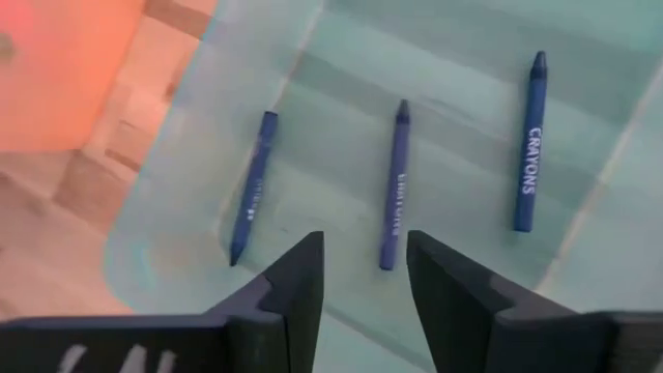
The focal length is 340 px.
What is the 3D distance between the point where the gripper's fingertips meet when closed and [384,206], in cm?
7.5

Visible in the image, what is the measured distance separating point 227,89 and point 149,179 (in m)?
0.074

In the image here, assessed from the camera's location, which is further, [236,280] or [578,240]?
[236,280]

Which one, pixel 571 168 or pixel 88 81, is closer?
pixel 571 168

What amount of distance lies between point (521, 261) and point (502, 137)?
0.065 metres

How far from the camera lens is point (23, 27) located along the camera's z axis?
153mm

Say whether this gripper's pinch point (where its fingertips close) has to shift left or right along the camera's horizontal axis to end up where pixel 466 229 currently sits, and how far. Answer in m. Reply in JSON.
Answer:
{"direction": "right", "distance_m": 0.057}

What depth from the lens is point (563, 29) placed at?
16.8 cm

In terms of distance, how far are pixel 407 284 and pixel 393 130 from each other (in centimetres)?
8.4

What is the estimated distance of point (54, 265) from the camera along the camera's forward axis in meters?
0.216

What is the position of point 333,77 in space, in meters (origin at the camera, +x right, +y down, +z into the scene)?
(-0.003, -0.061, 0.187)

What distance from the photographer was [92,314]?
0.210 m

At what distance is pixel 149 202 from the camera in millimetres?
206

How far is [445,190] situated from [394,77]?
67mm

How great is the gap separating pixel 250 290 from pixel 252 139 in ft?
0.466

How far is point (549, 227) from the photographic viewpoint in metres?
0.168

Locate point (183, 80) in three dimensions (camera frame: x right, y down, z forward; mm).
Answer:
(-95, -65, 204)

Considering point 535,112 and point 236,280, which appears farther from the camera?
point 236,280

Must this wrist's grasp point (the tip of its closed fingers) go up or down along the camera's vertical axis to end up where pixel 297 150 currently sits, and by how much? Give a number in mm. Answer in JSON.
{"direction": "up", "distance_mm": 39}

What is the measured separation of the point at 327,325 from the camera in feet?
0.613

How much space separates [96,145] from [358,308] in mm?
193

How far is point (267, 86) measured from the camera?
193 millimetres

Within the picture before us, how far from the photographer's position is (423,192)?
0.585ft

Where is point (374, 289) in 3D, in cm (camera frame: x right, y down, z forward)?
(2.0, 5.6, 18.3)

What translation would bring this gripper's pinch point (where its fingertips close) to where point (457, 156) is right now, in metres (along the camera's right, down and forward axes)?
(0.052, -0.034, 0.066)
